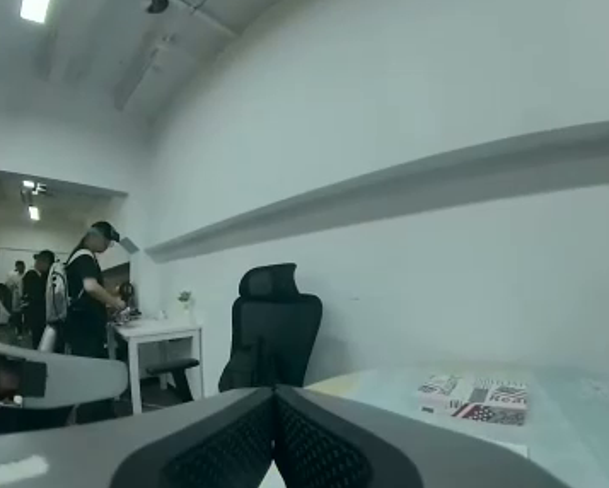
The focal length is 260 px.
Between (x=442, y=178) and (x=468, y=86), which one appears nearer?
(x=468, y=86)

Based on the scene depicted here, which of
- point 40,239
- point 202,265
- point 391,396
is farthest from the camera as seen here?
point 40,239

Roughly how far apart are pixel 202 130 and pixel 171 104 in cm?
109.3

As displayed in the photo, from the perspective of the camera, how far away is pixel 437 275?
0.946 m

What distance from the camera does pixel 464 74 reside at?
0.800m

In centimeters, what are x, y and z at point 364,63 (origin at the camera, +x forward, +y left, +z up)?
(106.6, -28.5, 82.7)

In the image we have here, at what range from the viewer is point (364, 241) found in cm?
116.0

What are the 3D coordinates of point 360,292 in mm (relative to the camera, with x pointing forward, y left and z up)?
(1139, -255, -216)

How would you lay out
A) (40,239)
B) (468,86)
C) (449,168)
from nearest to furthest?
(468,86) < (449,168) < (40,239)

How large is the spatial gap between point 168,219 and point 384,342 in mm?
2040

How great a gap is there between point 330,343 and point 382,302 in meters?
0.337

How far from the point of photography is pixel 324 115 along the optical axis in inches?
46.25

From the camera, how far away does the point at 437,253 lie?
95.8 centimetres

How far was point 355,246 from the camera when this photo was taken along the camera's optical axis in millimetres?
1186

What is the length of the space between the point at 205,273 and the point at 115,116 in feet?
7.662

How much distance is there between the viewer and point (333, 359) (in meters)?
1.165

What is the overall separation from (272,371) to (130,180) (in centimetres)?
273.3

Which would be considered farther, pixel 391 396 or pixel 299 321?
pixel 299 321

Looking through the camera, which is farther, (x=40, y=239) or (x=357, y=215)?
(x=40, y=239)

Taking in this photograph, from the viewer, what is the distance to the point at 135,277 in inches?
100.30

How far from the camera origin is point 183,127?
7.142 ft

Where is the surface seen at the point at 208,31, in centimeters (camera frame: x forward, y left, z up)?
(175.3, 75.0, 180.0)

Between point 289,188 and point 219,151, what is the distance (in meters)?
0.783
